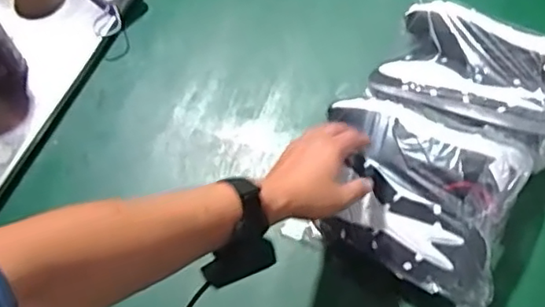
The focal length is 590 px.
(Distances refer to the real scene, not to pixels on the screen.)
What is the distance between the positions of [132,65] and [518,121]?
594 mm

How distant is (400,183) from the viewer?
27.84 inches

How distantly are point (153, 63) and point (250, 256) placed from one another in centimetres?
49.4

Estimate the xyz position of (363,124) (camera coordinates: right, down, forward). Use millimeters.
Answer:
(119, -37, 749)

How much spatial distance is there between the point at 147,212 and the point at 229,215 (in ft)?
0.233

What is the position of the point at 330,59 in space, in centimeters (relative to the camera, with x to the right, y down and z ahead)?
(11.1, -17.7, 109.8)

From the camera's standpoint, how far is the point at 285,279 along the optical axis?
762 mm

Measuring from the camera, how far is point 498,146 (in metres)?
0.702

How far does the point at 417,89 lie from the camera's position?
763 millimetres

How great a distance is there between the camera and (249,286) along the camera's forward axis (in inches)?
30.38

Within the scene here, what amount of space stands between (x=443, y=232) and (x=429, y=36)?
0.964 ft

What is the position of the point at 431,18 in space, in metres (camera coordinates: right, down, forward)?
(0.228, -0.194, 0.820)

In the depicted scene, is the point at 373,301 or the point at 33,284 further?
the point at 373,301

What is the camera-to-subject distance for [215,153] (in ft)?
2.797

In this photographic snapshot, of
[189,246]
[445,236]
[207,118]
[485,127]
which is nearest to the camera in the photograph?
[189,246]

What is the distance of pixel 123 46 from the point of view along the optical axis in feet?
3.183

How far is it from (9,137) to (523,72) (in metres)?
0.718

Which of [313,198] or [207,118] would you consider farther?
[207,118]

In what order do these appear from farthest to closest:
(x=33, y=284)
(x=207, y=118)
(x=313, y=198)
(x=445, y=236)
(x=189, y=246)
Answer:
(x=207, y=118) → (x=445, y=236) → (x=313, y=198) → (x=189, y=246) → (x=33, y=284)

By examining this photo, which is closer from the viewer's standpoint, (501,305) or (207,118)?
(501,305)

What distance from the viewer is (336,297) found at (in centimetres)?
73.9

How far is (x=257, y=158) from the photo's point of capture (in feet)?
2.772

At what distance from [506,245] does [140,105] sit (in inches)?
22.60
